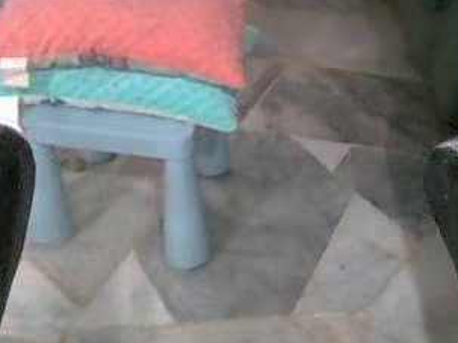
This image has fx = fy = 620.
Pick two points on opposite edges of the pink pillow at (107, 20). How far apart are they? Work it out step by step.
True size ≈ 41.4 cm
Edge pixels: (2, 10), (242, 33)
Apparent size = sqrt((242 - 2)^2 + (33 - 10)^2) = 241 px
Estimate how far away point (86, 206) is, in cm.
128.7
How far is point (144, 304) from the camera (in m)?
1.082
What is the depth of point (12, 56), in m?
0.980
